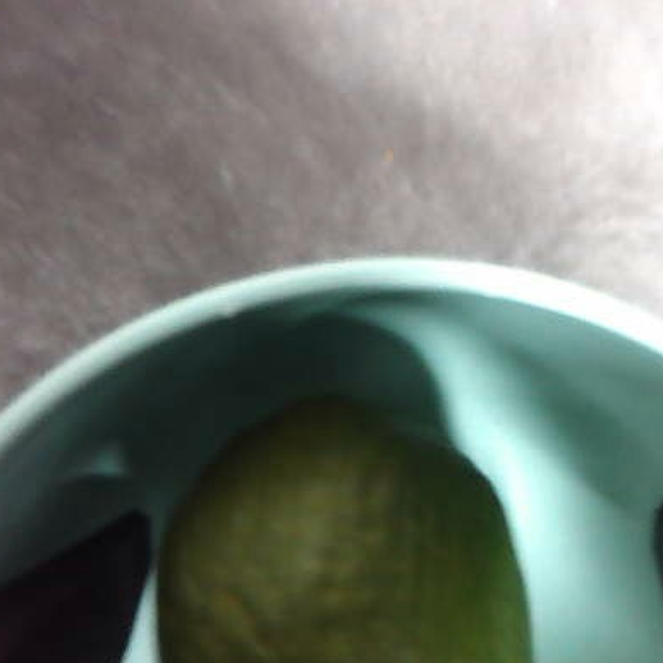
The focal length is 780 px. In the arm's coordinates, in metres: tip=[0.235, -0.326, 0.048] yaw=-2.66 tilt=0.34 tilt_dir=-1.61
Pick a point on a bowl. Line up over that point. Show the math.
Bowl: at (602, 375)
Spot straight below the gripper: (412, 527)
Offset right in the picture ≈ 0.031 m
Offset up in the picture ≈ 0.023 m
Picture right, in the arm's axes = (cos(yaw), sin(yaw)) = (cos(-2.66), sin(-2.66)) = (-0.886, -0.463)
Picture up, in the arm's axes = (-sin(yaw), cos(yaw)) = (0.463, -0.886)
Move = offset right · picture right + offset up · picture up = 0.031 · (-0.886, -0.463) + 0.023 · (0.463, -0.886) = (-0.017, -0.035) m
Goal = tip + move = (0.235, -0.326) + (-0.017, -0.035) = (0.218, -0.361) m
Distance to move = √((-0.017)² + (-0.035)²) = 0.039 m
Lined up before the move (within 0.02 m)? 0.039 ≥ 0.02, so no
